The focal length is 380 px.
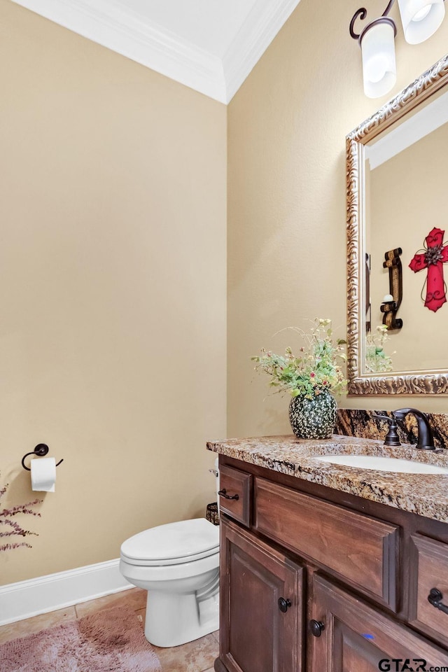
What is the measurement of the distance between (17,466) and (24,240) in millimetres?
1110

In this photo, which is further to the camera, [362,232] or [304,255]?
[304,255]

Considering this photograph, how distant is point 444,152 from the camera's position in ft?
4.03

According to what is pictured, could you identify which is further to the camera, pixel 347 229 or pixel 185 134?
pixel 185 134

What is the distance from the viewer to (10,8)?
1.96m

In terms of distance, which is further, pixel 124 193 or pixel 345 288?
pixel 124 193

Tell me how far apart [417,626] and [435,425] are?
0.65 m

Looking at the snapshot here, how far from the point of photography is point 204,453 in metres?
2.33

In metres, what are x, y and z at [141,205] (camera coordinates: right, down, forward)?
(-0.48, -0.77, 2.25)

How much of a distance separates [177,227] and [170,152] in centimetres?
47

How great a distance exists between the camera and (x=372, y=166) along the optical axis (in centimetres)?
149

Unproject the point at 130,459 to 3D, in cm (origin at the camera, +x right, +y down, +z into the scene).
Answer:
(-52, 68, 212)

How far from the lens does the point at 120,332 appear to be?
2.14 metres

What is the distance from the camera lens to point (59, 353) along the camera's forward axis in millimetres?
1973

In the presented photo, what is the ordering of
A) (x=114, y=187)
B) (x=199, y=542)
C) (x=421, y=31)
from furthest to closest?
1. (x=114, y=187)
2. (x=199, y=542)
3. (x=421, y=31)

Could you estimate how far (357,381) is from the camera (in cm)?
148

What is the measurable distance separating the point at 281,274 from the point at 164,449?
1190mm

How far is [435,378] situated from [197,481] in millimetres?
1555

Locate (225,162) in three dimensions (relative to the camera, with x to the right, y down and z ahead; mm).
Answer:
(12, -1172, 2584)

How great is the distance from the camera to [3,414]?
183 cm

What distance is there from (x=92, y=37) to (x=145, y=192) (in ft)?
2.91

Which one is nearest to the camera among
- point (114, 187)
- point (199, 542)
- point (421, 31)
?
point (421, 31)

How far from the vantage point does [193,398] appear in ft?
7.65
